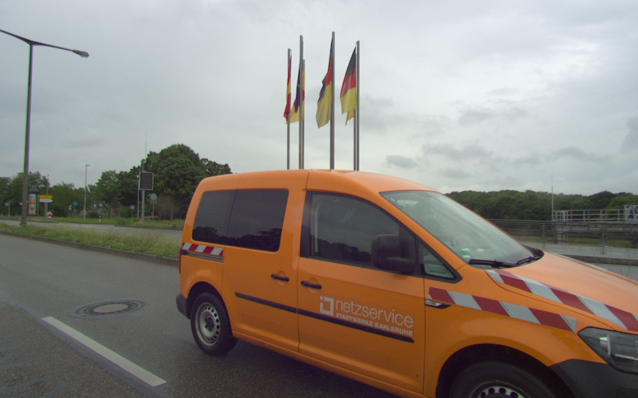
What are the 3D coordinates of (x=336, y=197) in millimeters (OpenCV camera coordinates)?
(215, -17, 4700)

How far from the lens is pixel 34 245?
13.7 meters

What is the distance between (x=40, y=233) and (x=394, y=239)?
18103 millimetres

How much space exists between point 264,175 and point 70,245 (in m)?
12.2

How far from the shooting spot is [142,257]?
1010cm

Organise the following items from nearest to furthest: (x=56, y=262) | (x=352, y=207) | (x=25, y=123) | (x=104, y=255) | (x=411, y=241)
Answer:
(x=411, y=241), (x=352, y=207), (x=56, y=262), (x=104, y=255), (x=25, y=123)

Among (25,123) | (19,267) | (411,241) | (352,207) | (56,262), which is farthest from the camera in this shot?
(25,123)

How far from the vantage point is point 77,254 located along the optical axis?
1114cm

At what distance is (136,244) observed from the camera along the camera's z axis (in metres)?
11.8

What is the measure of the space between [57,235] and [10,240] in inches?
96.3

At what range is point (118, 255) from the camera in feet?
35.5

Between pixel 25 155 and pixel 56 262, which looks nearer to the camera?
pixel 56 262

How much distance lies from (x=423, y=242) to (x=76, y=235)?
15.1m

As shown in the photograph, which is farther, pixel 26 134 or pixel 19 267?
pixel 26 134

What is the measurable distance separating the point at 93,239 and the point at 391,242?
12.4 metres

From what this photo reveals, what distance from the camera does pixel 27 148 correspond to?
1954cm

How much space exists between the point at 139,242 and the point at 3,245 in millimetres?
5955

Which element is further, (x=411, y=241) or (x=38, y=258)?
(x=38, y=258)

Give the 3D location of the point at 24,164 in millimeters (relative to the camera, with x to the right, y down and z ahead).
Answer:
(-15313, -1735, 19480)

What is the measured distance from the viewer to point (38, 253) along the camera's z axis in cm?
1149

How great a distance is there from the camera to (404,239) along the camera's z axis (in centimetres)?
392

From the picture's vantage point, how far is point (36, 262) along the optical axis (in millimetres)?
9527

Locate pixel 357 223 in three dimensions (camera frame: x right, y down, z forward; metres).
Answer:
(0.44, 0.27, 4.51)
